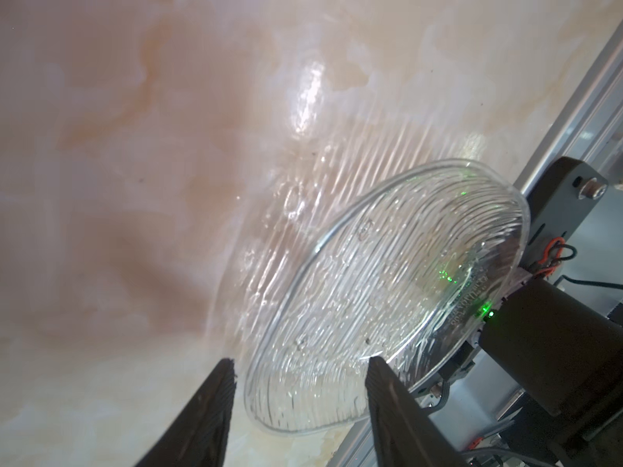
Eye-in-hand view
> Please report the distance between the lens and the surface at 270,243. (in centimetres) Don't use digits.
ten centimetres
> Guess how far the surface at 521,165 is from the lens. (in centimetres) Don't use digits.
fourteen centimetres
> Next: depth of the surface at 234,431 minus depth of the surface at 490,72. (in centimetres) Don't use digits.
five centimetres
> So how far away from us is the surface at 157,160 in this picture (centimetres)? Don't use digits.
seven centimetres
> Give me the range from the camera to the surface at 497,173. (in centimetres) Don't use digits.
fourteen centimetres
